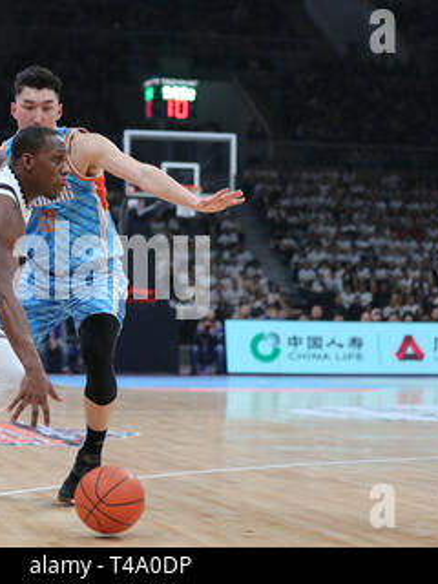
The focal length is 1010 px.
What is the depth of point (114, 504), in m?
4.168
